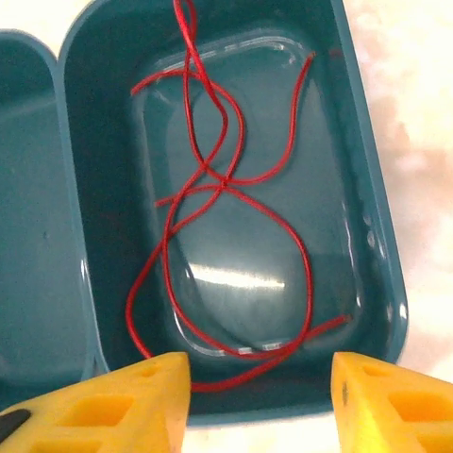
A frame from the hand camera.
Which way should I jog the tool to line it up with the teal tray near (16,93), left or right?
Left for the teal tray near (16,93).

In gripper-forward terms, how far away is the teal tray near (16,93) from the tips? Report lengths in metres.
0.235 m more.

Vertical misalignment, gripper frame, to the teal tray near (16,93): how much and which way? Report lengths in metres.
Offset is 0.044 m up.

